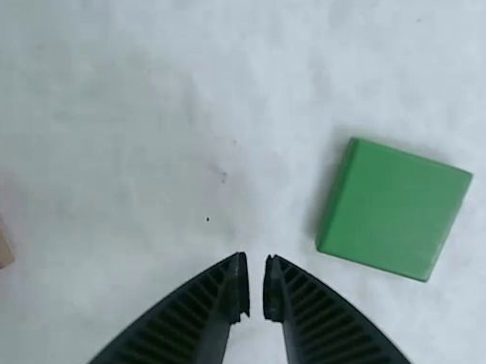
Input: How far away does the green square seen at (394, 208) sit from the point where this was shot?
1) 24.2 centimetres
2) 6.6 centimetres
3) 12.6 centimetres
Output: 3)
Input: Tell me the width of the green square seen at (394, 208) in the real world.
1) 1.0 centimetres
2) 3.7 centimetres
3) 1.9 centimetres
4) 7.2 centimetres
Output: 2)
